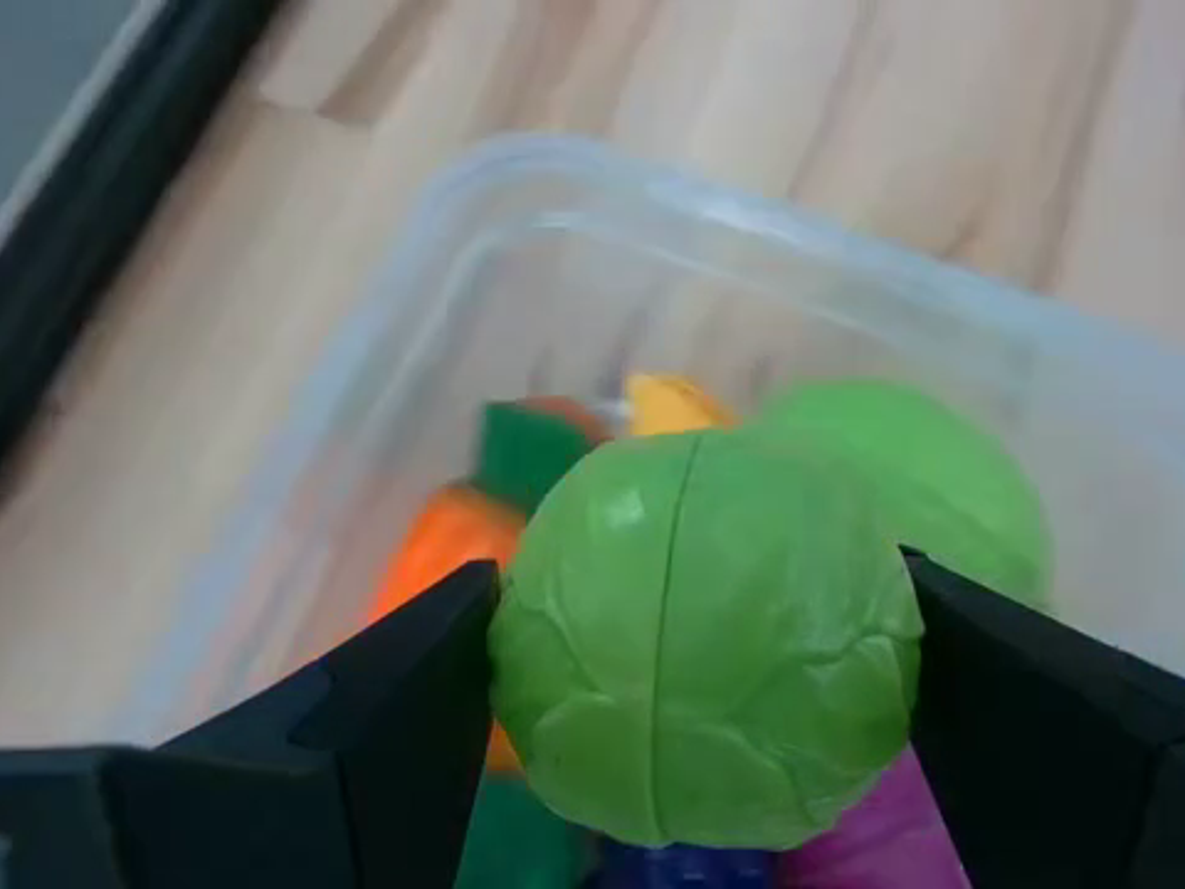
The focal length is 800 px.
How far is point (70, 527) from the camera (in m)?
0.207
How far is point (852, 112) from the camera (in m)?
0.232
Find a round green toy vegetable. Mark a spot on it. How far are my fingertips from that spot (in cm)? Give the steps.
Where the fingertips would meet: at (686, 592), depth ≈ 11.0 cm
Round green toy vegetable: at (707, 628), depth ≈ 7.8 cm
Ahead = object depth − fingertip depth = 7.8 − 11.0 = -3.2 cm
Right of the fingertips ≈ -0.1 cm
Down from the fingertips ≈ -0.2 cm
Straight-line distance = √(ahead² + right² + down²) = √((-3.2)² + (-0.1)² + (-0.2)²) = 3.2 cm
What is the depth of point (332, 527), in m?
0.204
